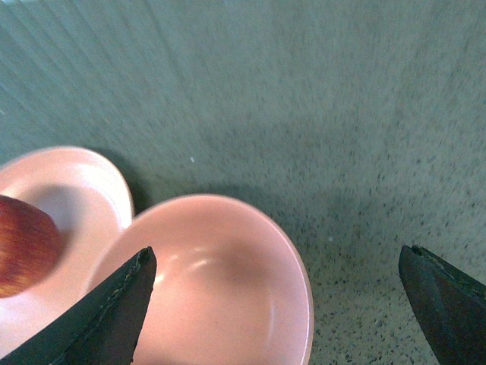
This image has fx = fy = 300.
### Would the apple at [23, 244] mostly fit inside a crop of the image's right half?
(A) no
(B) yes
(A)

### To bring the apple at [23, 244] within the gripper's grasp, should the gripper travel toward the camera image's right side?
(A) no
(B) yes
(A)

